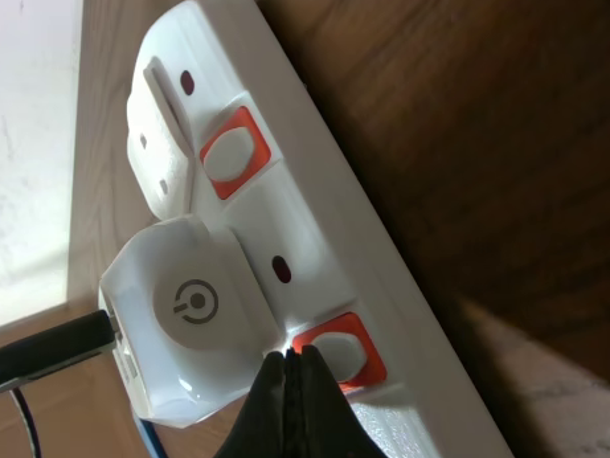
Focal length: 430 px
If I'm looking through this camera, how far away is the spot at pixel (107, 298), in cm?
9.5 cm, roughly.
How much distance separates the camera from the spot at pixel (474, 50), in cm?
Its depth is about 7.4 cm.
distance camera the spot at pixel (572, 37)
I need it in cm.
Around 6.3 cm.
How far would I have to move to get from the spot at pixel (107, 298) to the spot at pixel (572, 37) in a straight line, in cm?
~9.9 cm
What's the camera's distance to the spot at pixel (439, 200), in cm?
It's 8.9 cm away.
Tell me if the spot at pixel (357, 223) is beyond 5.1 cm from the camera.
Yes.
